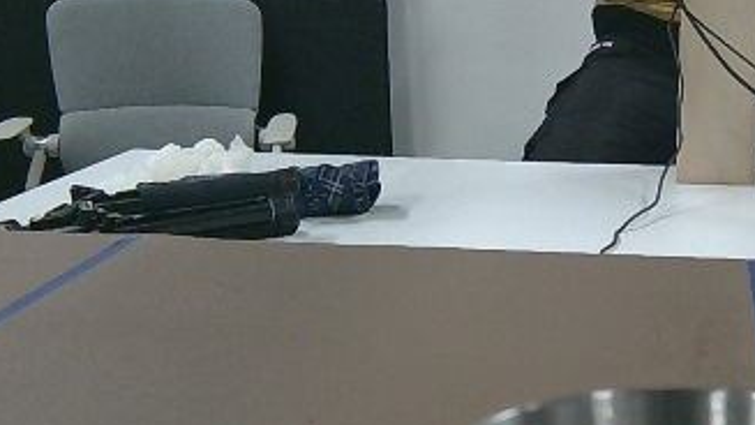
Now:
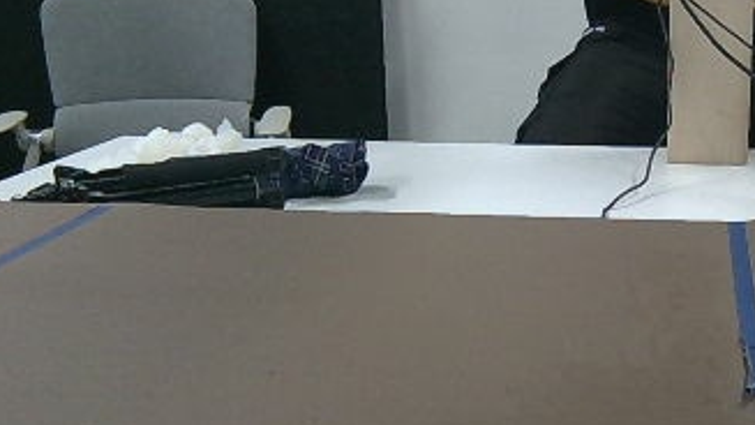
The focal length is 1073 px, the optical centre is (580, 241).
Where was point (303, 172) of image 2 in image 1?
[317, 192]
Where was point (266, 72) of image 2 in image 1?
[270, 79]
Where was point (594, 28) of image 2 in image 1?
[601, 44]
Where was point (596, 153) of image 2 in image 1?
[606, 171]
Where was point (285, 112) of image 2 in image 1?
[289, 119]
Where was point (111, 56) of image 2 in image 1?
[117, 63]
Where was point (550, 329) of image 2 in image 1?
[580, 376]
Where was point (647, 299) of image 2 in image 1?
[673, 343]
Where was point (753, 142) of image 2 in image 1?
out of view
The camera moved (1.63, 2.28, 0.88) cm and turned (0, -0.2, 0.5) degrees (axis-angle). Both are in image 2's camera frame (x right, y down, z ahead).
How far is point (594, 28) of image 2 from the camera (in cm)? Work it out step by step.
In image 1: (601, 44)
Lens distortion: small
Without the rotation = (601, 44) rotated by (0, 0.2, -0.5) degrees = (603, 44)
Shift in y = 44 − 28 = 16 px
Pixels from centre = 44 − 241 = -197 px
Depth = (focal length × move down − pixels from centre × move ahead) / shift = (1073 × 2.28 − (-197) × 0.88) / 16 = (2446.44 − (-173.36)) / 16 = 2619.8 / 16 = 163.7 cm
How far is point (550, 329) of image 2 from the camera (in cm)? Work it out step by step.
In image 1: (580, 376)
Lens distortion: small
Without the rotation = (580, 376) rotated by (0, 0.2, -0.5) degrees = (585, 376)
Shift in y = 376 − 329 = 47 px
Pixels from centre = 376 − 241 = 135 px
Depth = (focal length × move down − pixels from centre × move ahead) / shift = (1073 × 2.28 − 135 × 0.88) / 47 = (2446.44 − 118.8) / 47 = 2327.64 / 47 = 49.5 cm
